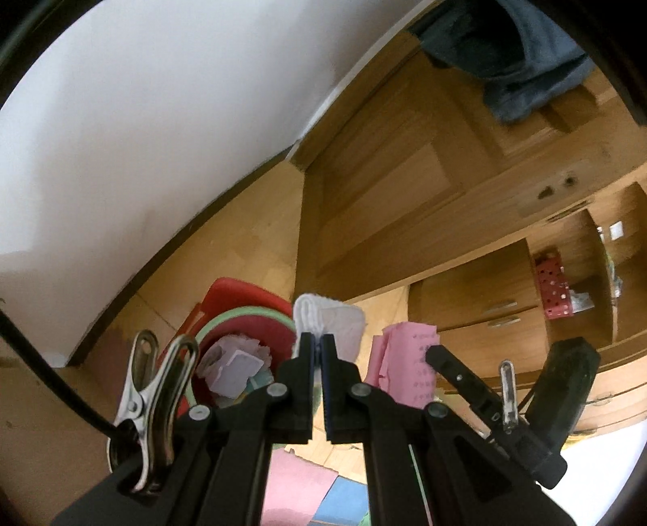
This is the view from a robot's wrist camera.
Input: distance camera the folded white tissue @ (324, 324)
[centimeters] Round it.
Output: I'd estimate 15 cm.
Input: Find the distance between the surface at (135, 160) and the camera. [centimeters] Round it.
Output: Estimated at 30 cm.
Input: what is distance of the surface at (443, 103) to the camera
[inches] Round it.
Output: 18 in or so.
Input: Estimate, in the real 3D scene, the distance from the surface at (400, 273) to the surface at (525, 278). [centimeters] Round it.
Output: ~73 cm
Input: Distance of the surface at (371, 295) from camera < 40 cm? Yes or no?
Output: no
